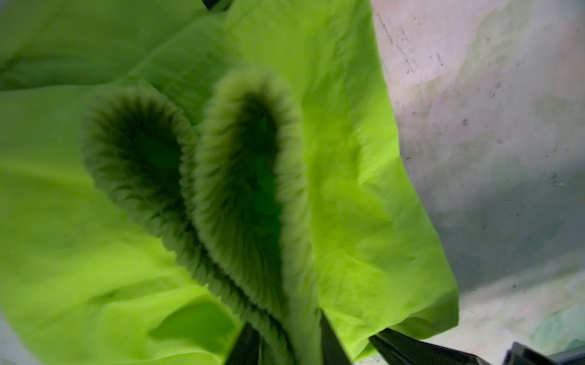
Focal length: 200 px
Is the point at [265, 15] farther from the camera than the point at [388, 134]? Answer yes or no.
No
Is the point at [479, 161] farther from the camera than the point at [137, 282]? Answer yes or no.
Yes
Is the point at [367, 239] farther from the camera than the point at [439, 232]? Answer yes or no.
No
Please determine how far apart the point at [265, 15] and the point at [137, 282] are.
14.8 centimetres
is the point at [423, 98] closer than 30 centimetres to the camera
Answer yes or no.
Yes
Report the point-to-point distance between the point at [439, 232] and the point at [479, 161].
5.8 centimetres
